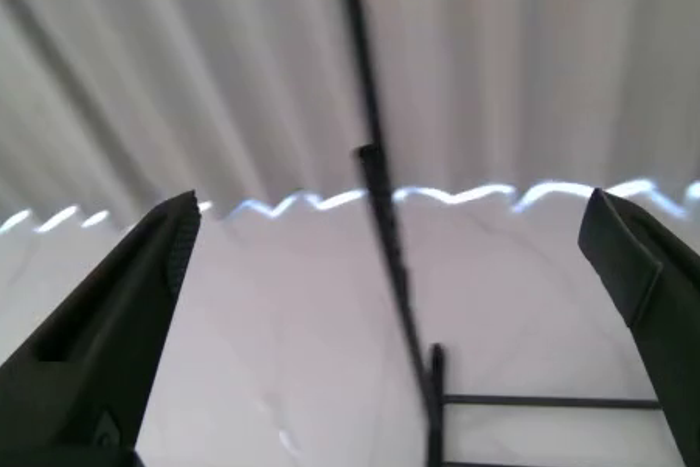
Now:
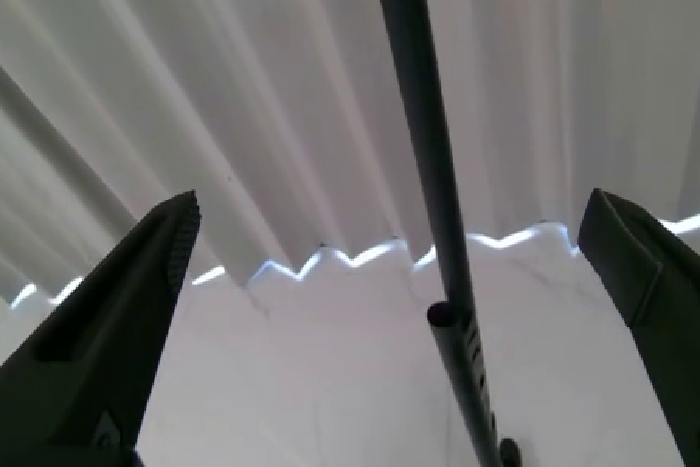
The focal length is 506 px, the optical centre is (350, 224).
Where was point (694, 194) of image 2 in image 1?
[619, 165]
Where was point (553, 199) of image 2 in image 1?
[496, 163]
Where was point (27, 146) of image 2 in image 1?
[36, 72]
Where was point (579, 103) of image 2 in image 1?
[522, 71]
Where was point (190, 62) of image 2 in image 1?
[192, 6]
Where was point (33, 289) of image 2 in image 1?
[24, 216]
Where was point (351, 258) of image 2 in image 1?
[321, 202]
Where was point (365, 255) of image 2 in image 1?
[334, 200]
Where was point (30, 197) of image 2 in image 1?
[33, 122]
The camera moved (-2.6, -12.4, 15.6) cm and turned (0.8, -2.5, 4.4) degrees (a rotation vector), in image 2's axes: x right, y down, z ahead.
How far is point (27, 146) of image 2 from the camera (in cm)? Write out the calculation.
In image 1: (36, 72)
Lens distortion: small
Without the rotation = (36, 72) rotated by (-0.8, 2.5, -4.4) degrees = (57, 106)
Disparity in y = 106 - 146 = -40 px
Pixels from centre = 106 - 224 = -118 px
Depth = (focal length · move down - pixels from centre · move ahead) / disparity = (506 · (-12.4) - (-118) · 15.6) / (-40) = (-6274.4 - (-1840.8)) / (-40) = -4433.6 / (-40) = 110.8 cm
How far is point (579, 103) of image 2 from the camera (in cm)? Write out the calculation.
In image 1: (522, 71)
Lens distortion: small
Without the rotation = (522, 71) rotated by (-0.8, 2.5, -4.4) degrees = (534, 63)
Disparity in x = 534 - 579 = -45 px
Pixels from centre = 534 - 350 = 184 px
Depth = (focal length · move right - pixels from centre · move ahead) / disparity = (506 · (-2.6) - 184 · 15.6) / (-45) = (-1315.6 - 2870.4) / (-45) = -4186 / (-45) = 93.0 cm
